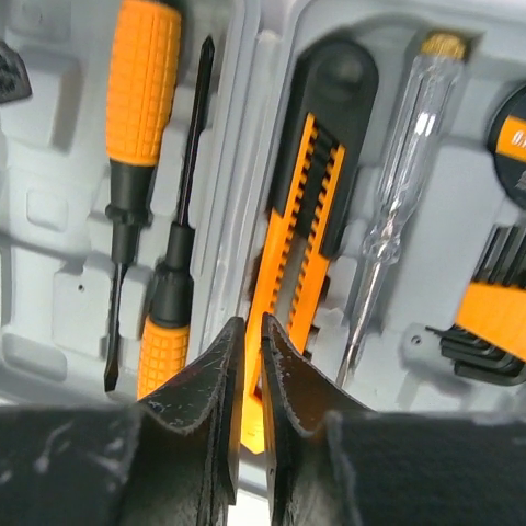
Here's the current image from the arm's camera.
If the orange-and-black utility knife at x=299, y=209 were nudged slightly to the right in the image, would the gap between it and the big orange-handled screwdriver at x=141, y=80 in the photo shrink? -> no
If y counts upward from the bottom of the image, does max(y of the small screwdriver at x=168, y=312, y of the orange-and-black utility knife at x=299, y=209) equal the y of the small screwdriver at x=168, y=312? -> no
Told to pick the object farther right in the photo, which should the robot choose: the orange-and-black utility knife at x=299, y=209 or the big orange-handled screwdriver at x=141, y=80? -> the orange-and-black utility knife
